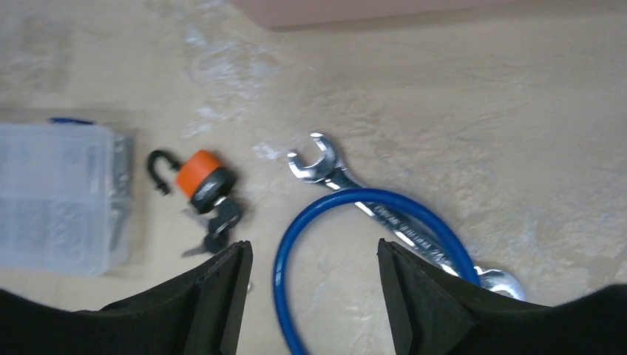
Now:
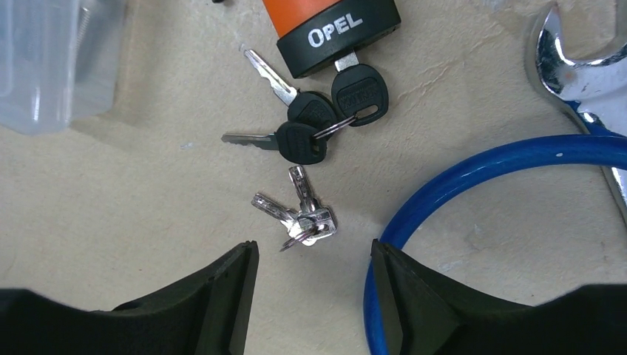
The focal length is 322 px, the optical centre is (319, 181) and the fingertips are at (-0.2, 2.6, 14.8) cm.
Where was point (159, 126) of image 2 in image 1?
[151, 260]
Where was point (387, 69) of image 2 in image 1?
[243, 197]
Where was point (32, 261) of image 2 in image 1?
out of view
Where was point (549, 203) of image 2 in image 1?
[347, 231]
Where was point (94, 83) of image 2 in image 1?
[119, 249]
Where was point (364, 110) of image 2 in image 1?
[233, 218]
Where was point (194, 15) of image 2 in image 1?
[158, 203]
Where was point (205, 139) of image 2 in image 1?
[174, 259]
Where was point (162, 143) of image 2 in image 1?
[154, 268]
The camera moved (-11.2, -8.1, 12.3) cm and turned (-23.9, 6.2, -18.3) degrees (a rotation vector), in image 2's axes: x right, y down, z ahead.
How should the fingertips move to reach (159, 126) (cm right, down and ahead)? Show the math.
In image 1: (151, 260)
Lens distortion: small
Without the rotation = (151, 260) rotated by (23.9, -6.2, 18.3) degrees = (104, 58)
Shift in y = 58 - 126 = -68 px
Pixels from centre = 58 - 181 = -123 px
Depth = (focal length * move down - pixels from centre * move ahead) / shift = (322 * (-8.1) - (-123) * 12.3) / (-68) = (-2608.2 - (-1512.9)) / (-68) = -1095.3 / (-68) = 16.1 cm
Right of the camera = (x - centre x) * depth / focal length = (159 - 319) * 16.1 / 322 = -8.0 cm
Down from the camera = (y - centre y) * depth / focal length = (126 - 181) * 16.1 / 322 = -2.8 cm
From the fingertips = (right, down, depth) - fingertips = (-8.0, -2.8, 16.1) - (-0.2, 2.6, 14.8) = (-7.8, -5.4, 1.3) cm
Between the fingers? no
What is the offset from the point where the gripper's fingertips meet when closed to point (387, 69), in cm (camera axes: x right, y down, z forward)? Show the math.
In image 1: (243, 197)
Lens distortion: small
Without the rotation = (243, 197) rotated by (23.9, -6.2, 18.3) degrees = (219, 22)
Shift in x = 219 - 387 = -168 px
Pixels from centre = 219 - 319 = -100 px
Depth = (focal length * move right - pixels from centre * move ahead) / shift = (322 * (-11.2) - (-100) * 12.3) / (-168) = (-3606.4 - (-1230)) / (-168) = -2376.4 / (-168) = 14.1 cm
Right of the camera = (x - centre x) * depth / focal length = (387 - 319) * 14.1 / 322 = 3.0 cm
Down from the camera = (y - centre y) * depth / focal length = (69 - 181) * 14.1 / 322 = -4.9 cm
From the fingertips = (right, down, depth) - fingertips = (3.0, -4.9, 14.1) - (-0.2, 2.6, 14.8) = (3.2, -7.5, -0.7) cm
Between the fingers? no
